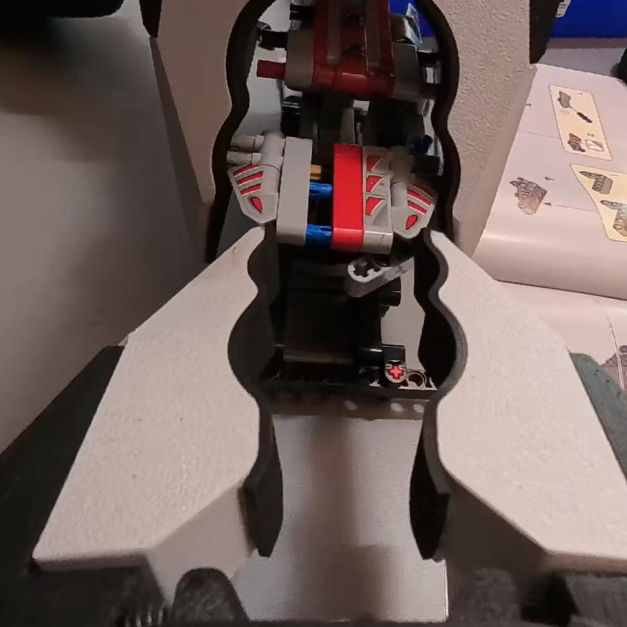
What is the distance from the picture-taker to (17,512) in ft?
0.231

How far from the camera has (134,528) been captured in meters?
0.068

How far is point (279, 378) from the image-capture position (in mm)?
181

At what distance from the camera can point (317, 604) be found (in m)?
0.158

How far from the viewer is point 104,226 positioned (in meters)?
0.232
